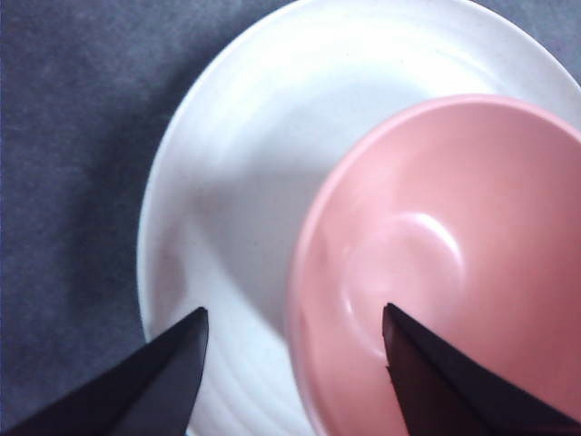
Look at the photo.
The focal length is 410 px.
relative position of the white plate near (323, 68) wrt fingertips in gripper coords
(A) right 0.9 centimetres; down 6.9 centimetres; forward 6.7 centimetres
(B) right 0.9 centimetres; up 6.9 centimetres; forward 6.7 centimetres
(B)
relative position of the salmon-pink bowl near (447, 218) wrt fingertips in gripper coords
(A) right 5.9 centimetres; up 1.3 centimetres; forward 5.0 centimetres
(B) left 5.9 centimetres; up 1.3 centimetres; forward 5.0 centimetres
(A)
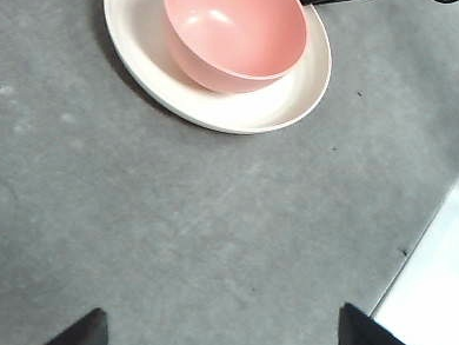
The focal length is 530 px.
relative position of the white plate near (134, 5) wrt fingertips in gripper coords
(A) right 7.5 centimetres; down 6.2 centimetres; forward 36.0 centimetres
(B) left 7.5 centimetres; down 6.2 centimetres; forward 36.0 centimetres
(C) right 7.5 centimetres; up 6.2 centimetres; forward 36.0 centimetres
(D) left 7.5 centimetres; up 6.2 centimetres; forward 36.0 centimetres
(D)
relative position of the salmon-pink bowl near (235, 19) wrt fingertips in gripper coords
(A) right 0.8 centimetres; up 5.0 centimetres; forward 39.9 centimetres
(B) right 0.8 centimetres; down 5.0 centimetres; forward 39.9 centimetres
(A)
